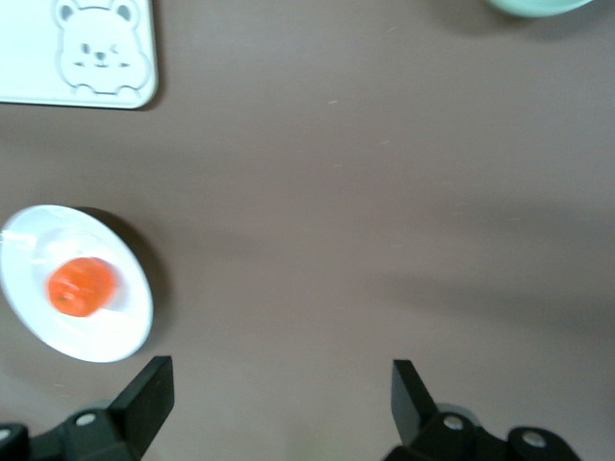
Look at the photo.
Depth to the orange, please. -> 44.7 centimeters.
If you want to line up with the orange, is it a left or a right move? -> Left.
